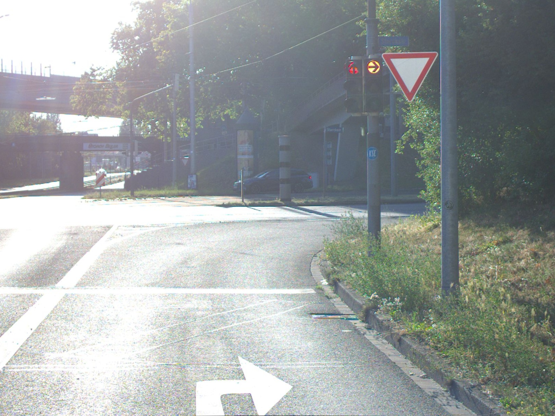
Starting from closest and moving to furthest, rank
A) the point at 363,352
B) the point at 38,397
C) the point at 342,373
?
the point at 38,397
the point at 342,373
the point at 363,352

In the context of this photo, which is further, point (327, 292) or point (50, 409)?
point (327, 292)

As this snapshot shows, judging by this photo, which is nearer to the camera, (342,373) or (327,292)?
(342,373)

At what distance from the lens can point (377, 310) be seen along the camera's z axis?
12.2m

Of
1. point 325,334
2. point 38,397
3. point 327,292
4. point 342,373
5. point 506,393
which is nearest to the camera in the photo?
point 506,393

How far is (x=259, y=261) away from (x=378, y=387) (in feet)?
37.2

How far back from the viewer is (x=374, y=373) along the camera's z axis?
29.6 feet

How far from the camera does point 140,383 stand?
860 centimetres

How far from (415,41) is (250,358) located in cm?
1219

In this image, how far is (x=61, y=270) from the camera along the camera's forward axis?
1778 centimetres

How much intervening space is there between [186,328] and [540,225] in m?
7.45

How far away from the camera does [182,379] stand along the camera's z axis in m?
8.66

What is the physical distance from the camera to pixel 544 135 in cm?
1974

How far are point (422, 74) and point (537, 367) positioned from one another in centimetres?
1021

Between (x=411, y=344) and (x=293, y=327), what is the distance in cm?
201

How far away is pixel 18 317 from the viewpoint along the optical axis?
1242cm

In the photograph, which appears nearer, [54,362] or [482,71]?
[54,362]

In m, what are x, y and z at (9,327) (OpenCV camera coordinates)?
(-2.60, 1.15, 11.54)

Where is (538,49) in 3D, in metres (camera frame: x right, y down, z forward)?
(4.09, -2.47, 18.61)

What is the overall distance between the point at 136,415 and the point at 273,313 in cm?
535

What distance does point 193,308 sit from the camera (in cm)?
1316

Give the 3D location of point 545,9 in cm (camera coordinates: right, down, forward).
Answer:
(413, -305, 1833)

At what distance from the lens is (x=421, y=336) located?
397 inches
